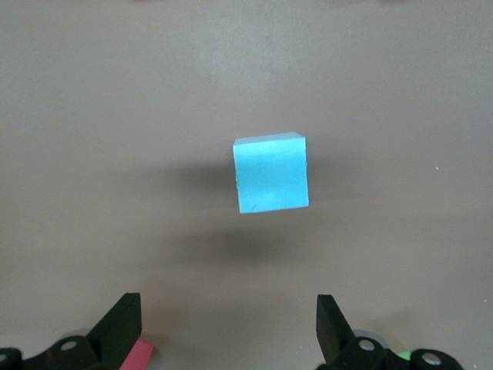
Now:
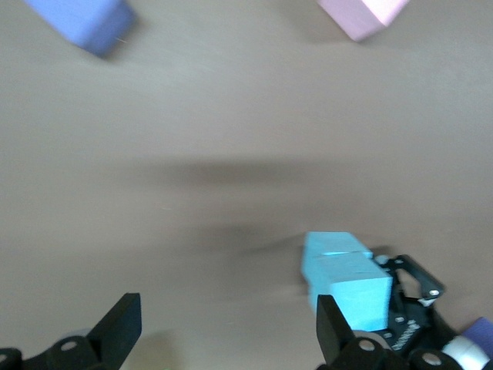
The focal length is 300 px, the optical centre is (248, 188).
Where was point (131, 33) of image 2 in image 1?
out of view
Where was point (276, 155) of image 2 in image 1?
out of view
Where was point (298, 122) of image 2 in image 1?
out of view
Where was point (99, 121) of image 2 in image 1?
[379, 69]
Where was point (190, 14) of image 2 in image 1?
out of view
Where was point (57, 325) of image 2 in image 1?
[304, 302]
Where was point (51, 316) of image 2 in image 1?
[300, 292]
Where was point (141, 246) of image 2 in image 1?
[403, 212]
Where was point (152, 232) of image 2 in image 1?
[416, 196]
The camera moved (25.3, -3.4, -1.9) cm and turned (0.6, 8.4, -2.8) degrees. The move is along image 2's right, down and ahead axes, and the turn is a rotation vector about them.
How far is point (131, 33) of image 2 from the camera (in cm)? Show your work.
Same point in image 1: out of view, so can't triangulate
Depth: about 30.8 cm
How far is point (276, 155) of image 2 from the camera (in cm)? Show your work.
Same point in image 1: out of view, so can't triangulate
Depth: about 36.7 cm
